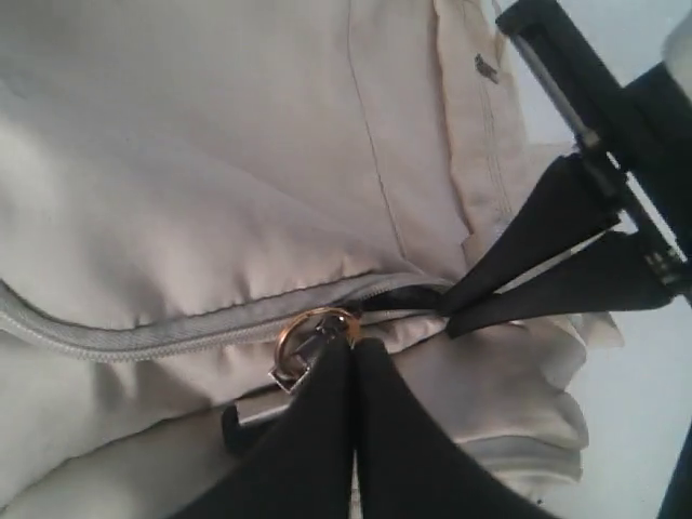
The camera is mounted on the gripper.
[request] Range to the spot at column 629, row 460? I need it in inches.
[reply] Somewhere near 14.0 in.
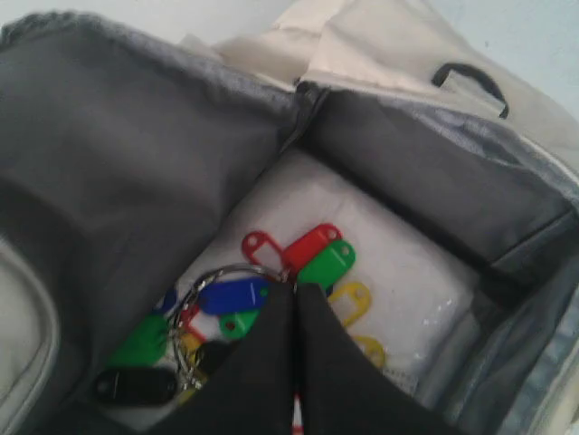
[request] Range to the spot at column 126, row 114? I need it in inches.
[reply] Somewhere near 11.3 in.
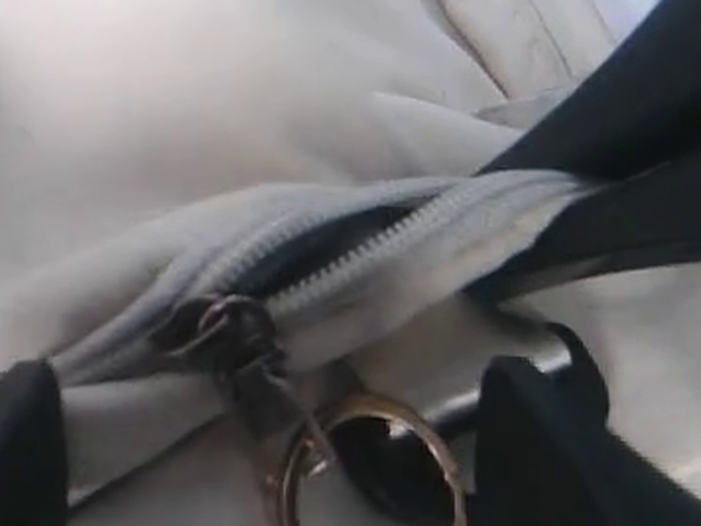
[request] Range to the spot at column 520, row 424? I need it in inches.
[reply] Somewhere near 4.5 in.
